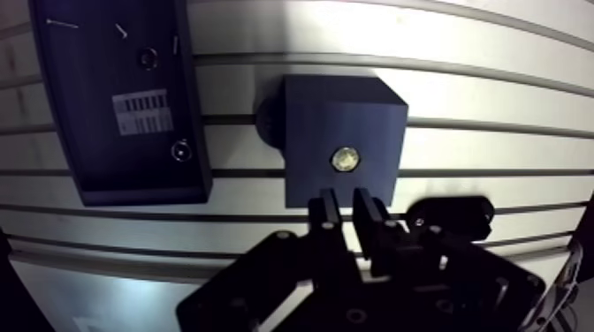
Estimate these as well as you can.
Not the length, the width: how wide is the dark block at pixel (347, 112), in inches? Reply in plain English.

To fit around the dark block at pixel (347, 112), the fingers should spread 2.9 inches.

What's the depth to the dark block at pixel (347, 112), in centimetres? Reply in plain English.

The dark block at pixel (347, 112) sits 19.4 centimetres from the camera.

